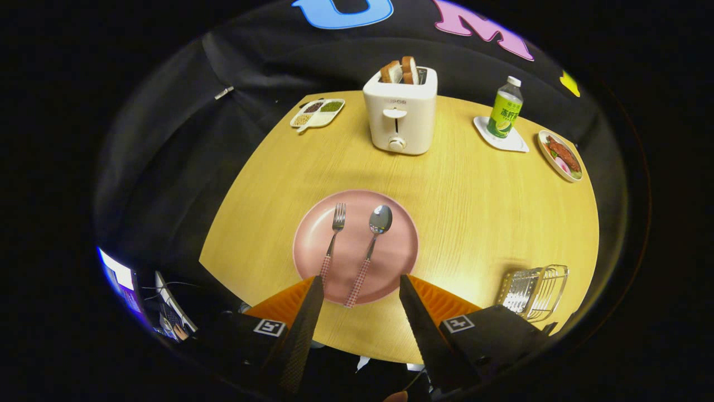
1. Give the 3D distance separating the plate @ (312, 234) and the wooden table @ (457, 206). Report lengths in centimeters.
26.8
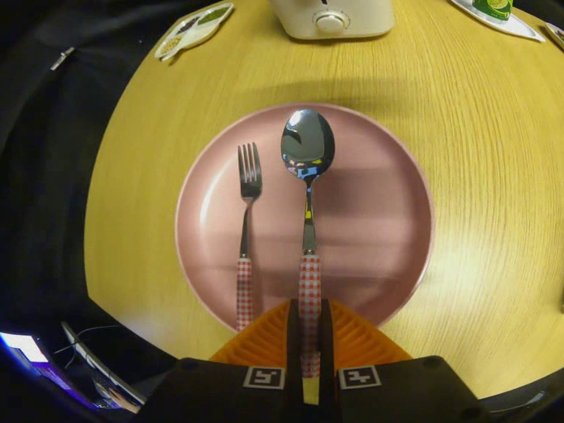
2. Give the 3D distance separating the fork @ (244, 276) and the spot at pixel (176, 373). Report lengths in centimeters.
12.9
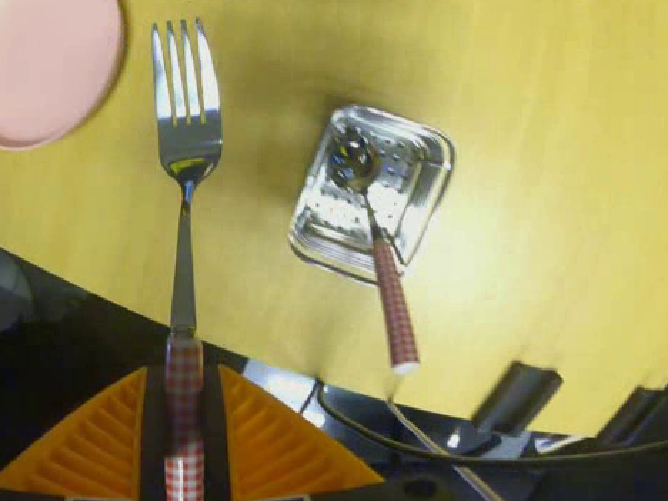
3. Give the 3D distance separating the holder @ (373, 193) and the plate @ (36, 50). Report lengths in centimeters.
34.3
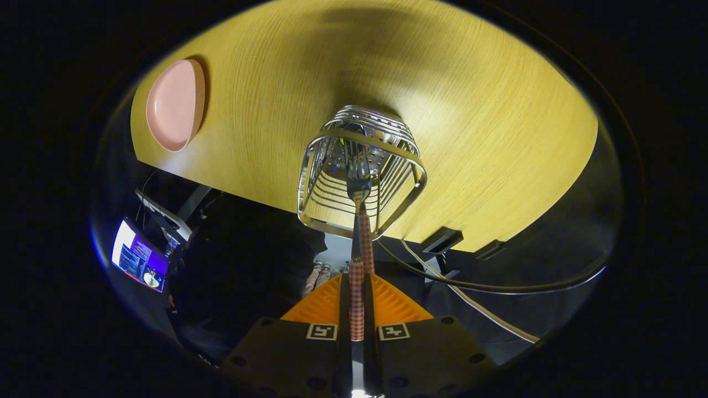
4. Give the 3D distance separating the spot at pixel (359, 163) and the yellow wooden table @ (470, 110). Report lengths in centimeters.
13.5
